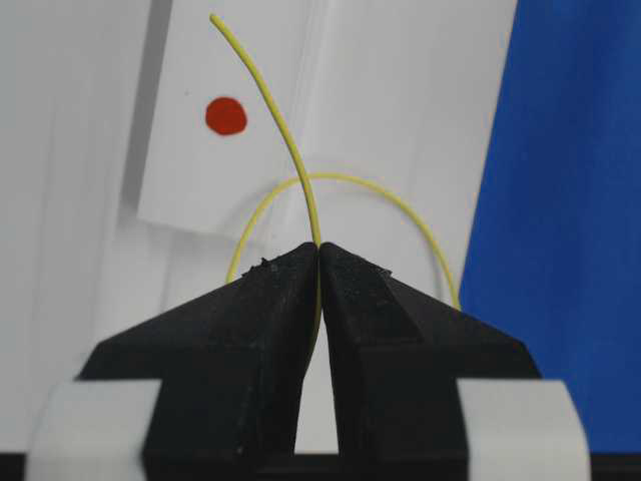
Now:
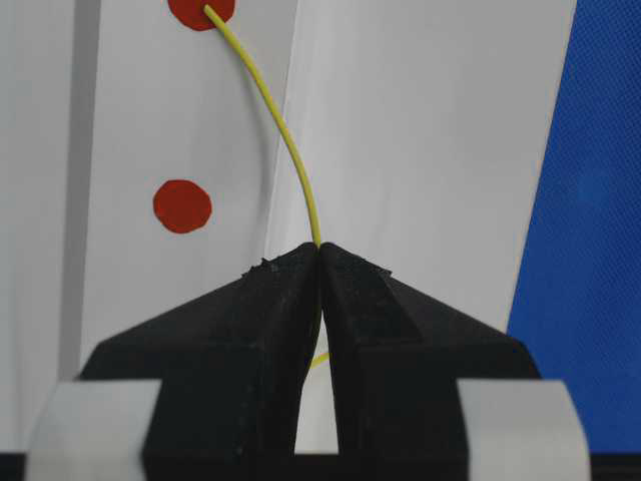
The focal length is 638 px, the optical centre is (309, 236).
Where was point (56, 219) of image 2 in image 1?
out of view
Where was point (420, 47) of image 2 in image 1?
out of view
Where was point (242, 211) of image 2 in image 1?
out of view
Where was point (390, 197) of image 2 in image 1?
out of view
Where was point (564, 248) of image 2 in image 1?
[535, 49]
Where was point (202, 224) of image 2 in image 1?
out of view
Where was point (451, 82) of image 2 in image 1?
out of view
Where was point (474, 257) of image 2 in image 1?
[466, 48]
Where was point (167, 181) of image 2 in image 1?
out of view
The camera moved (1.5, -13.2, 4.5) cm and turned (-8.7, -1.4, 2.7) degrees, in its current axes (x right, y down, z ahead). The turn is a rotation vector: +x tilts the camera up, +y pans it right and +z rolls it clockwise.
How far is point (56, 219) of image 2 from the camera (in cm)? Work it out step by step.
Match in image 1: out of view, so can't triangulate
Depth ≈ 20.7 cm
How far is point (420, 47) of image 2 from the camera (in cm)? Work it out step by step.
Match in image 1: out of view, so can't triangulate
Depth ≈ 19.7 cm
